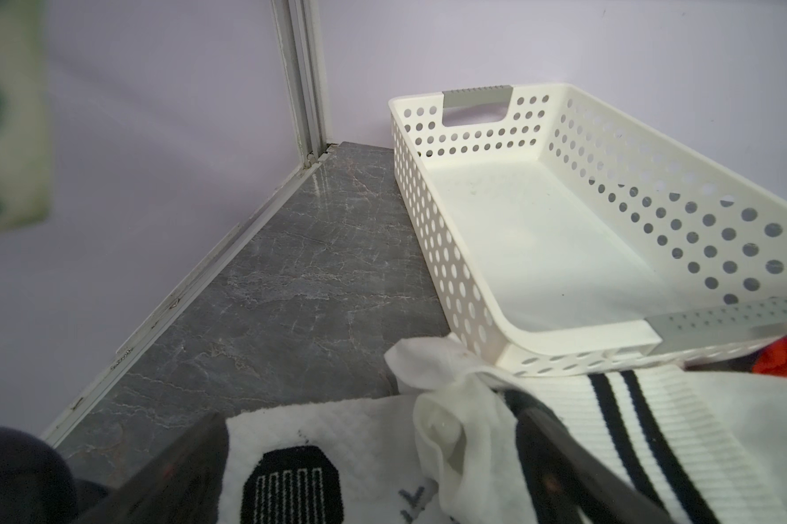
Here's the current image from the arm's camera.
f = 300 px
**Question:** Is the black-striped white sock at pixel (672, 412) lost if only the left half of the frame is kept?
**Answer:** yes

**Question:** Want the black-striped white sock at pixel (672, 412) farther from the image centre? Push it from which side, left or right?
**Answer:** left

